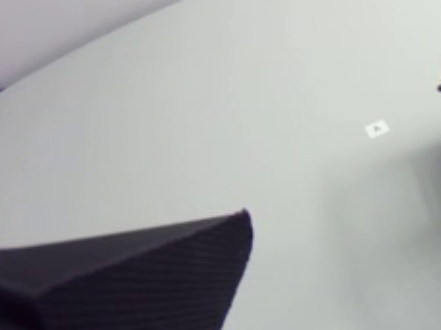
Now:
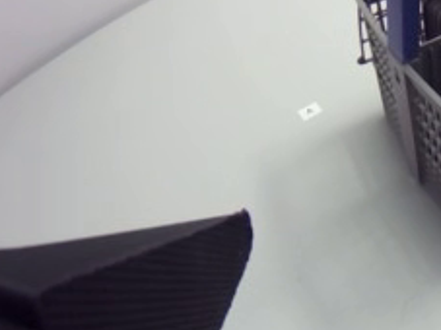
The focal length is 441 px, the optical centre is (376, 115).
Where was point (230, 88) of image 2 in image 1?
[292, 94]
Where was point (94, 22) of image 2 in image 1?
[147, 5]
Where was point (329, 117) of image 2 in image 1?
[396, 138]
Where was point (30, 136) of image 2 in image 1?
[71, 115]
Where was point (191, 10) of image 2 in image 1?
[252, 6]
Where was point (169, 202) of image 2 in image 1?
[223, 206]
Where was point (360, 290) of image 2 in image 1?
[418, 318]
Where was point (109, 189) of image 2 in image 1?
[157, 183]
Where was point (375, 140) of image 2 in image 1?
out of view
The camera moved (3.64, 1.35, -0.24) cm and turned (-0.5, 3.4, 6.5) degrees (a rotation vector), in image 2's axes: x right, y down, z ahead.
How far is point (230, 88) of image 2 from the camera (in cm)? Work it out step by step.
Match in image 1: (292, 94)
Lens distortion: too large to triangulate
Estimated depth: about 41.5 cm
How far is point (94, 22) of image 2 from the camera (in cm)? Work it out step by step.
Match in image 1: (147, 5)
Lens distortion: too large to triangulate
Estimated depth: about 56.3 cm
